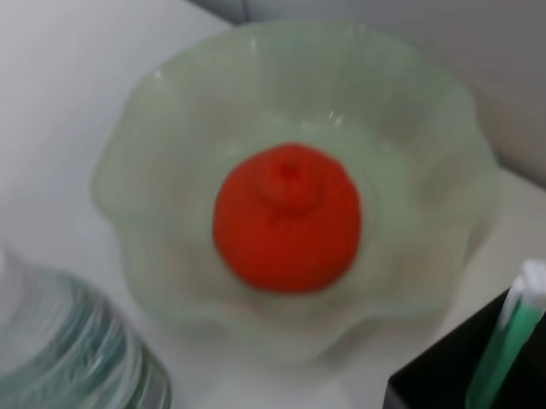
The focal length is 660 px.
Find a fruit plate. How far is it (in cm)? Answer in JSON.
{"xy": [430, 115], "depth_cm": 40.1}
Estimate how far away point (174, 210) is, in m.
0.384
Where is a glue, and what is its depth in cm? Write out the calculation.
Pixel: (508, 342)
Opposite edges: (492, 334), (522, 348)
Size in the image = √((522 − 492)² + (348 − 334)²) = 33 px
Real size ≈ 1.3 cm
Distance = focal length × real size / size in the image = 660 × 1.3 / 33 = 26.0 cm
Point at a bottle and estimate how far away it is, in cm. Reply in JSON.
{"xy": [66, 369], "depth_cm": 23.1}
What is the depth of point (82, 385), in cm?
23.9
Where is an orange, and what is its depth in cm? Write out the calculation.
Pixel: (286, 219)
Opposite edges: (286, 144), (286, 293)
Size in the image = 293 − 144 = 149 px
Real size ≈ 7.9 cm
Distance = focal length × real size / size in the image = 660 × 7.9 / 149 = 35.0 cm
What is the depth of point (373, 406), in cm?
34.5
